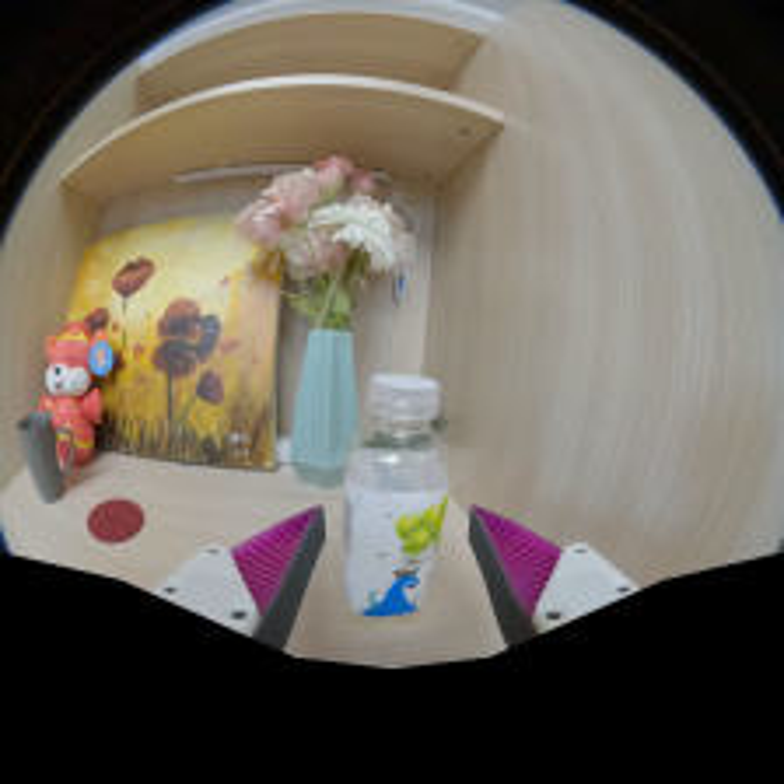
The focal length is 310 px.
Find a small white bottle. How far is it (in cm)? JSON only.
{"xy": [397, 484], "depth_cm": 15.6}
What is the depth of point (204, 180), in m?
0.38
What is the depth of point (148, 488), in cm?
28.9
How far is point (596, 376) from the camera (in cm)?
17.5
